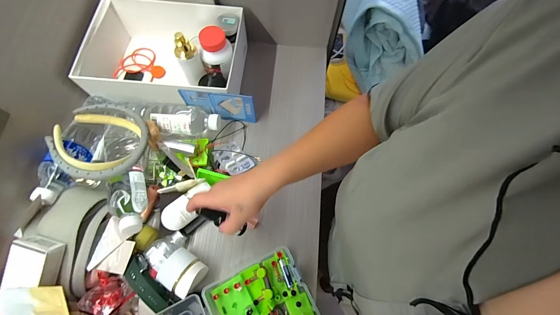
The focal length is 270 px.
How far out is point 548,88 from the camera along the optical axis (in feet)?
0.49

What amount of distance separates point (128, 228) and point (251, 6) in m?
0.51

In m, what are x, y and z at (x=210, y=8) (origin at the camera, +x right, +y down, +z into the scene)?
(-0.144, -0.311, 0.564)

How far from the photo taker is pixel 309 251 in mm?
508

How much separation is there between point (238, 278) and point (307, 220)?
0.557 ft

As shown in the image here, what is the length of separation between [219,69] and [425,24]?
2.832 feet

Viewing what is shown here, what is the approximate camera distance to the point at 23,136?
0.47m

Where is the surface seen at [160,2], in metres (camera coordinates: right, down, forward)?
(-0.249, -0.323, 0.565)

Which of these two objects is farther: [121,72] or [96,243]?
[121,72]

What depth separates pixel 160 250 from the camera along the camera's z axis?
47.4 centimetres

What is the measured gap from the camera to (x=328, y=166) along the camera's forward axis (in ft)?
1.32

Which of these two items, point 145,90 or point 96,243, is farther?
point 145,90

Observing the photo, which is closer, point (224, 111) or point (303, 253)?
point (303, 253)

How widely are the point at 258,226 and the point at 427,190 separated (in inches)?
14.32

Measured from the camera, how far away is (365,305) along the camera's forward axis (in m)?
0.27

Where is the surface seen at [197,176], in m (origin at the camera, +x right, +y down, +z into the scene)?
(-0.155, 0.035, 0.510)

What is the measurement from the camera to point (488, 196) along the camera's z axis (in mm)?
170

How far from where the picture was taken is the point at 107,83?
0.50 m

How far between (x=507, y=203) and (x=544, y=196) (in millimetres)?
18

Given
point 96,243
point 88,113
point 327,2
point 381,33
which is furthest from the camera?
point 381,33

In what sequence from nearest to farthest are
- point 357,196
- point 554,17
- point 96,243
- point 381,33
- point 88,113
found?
point 554,17
point 357,196
point 96,243
point 88,113
point 381,33

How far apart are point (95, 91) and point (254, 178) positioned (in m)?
0.40

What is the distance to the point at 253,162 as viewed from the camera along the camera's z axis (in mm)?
556
